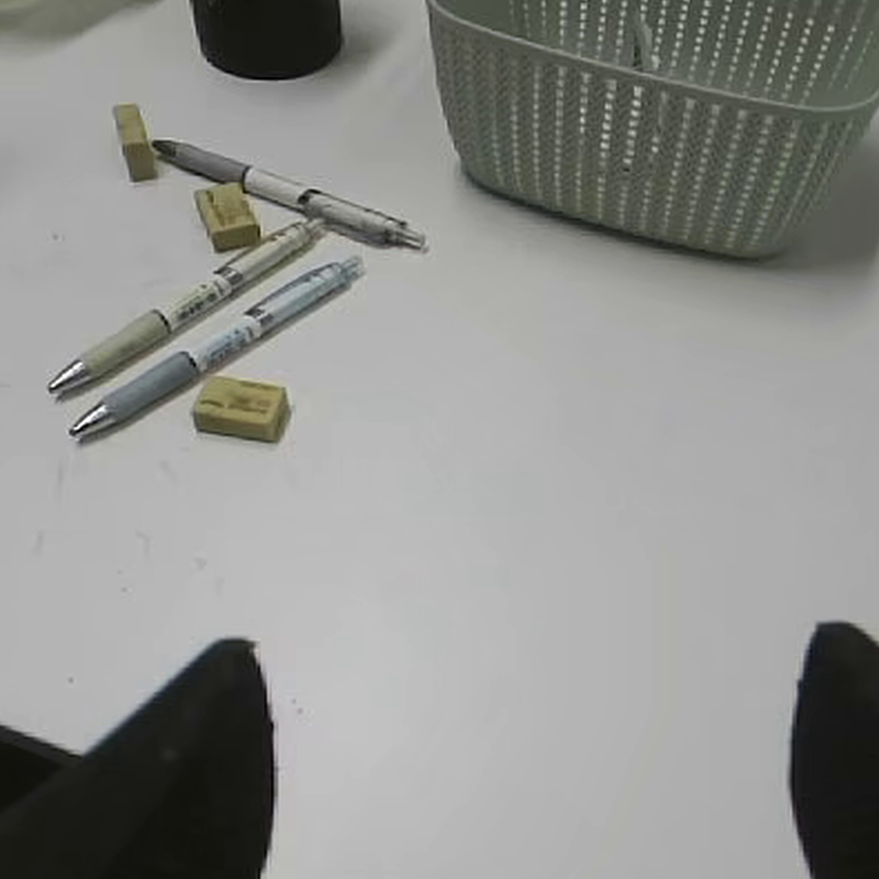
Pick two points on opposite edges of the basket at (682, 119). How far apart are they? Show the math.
Physical size ≈ 18.8 cm
Opposite edges: (448, 126), (866, 126)
Apparent size = 866 − 448 = 418 px
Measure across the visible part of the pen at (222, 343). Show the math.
Physical size ≈ 14.3 cm
Opposite edges: (75, 435), (359, 259)
Apparent size = √((359 − 75)² + (435 − 259)²) = 334 px
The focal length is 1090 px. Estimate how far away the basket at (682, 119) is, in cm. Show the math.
Depth = focal length × physical size / apparent size = 1090 × 18.8 / 418 = 49.0 cm
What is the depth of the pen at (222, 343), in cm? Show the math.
Depth = focal length × physical size / apparent size = 1090 × 14.3 / 334 = 46.7 cm
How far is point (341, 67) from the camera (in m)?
0.593
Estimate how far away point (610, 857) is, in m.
0.337
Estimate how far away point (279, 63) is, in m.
0.576
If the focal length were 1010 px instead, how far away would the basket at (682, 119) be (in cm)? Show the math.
Depth = focal length × physical size / apparent size = 1010 × 18.8 / 418 = 45.4 cm
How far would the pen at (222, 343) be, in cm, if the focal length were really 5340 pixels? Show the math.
Depth = focal length × physical size / apparent size = 5340 × 14.3 / 334 = 228.6 cm
